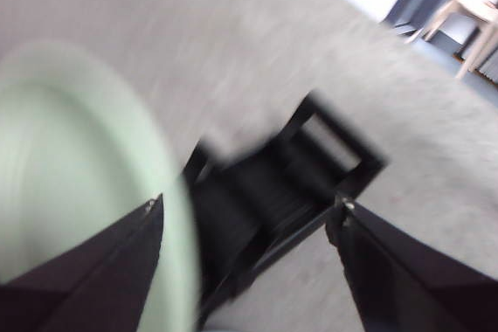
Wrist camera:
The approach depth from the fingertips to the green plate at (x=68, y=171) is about ten centimetres.
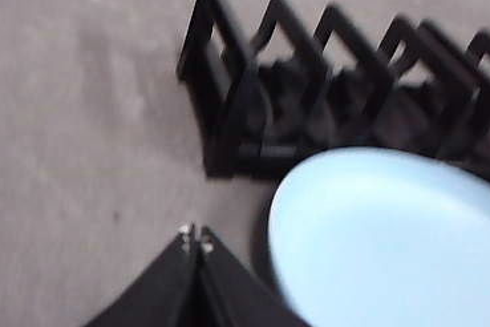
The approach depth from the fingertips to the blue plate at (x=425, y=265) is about nineteen centimetres.
